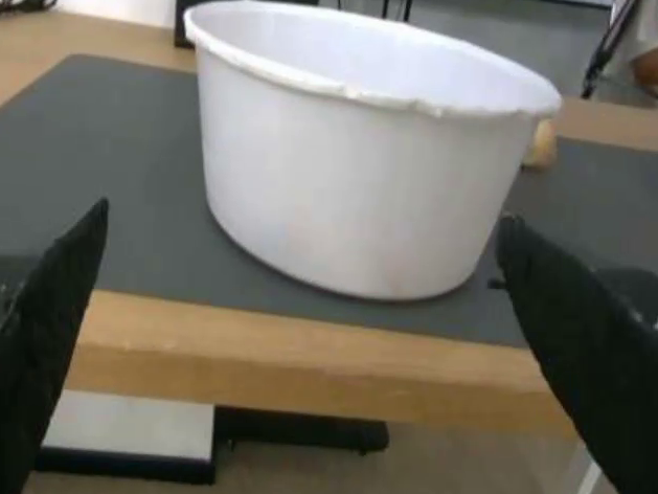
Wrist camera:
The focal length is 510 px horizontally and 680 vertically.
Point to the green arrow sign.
I can't find the green arrow sign in this picture.
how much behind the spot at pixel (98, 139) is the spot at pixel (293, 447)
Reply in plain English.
By about 35.6 in.
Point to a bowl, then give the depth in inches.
(365, 156), 10.0 in
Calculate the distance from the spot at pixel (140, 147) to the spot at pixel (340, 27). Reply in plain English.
About 7.1 in, straight-line.
